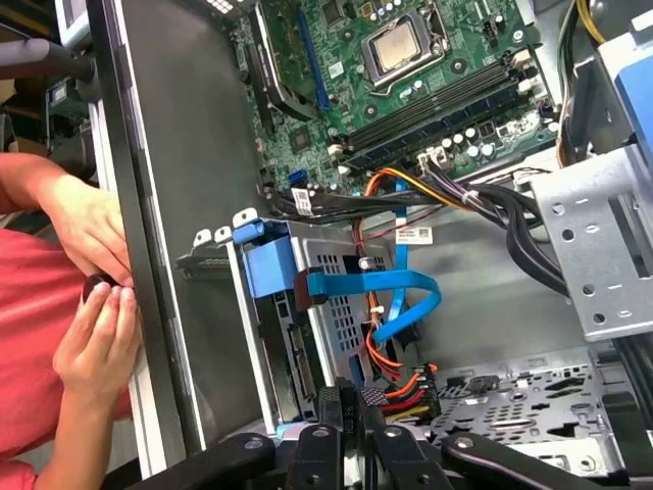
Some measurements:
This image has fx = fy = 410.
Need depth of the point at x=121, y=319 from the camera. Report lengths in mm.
It's roughly 474 millimetres from the lens.
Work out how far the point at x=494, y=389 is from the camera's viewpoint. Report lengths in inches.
Maybe 10.8 inches.
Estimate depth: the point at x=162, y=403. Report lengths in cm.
It's roughly 23.2 centimetres from the lens.
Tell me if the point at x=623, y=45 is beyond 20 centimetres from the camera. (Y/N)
N
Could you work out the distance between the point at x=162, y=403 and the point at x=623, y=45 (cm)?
Around 27.1 centimetres.
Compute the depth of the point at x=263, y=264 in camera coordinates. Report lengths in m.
It's 0.221 metres away.
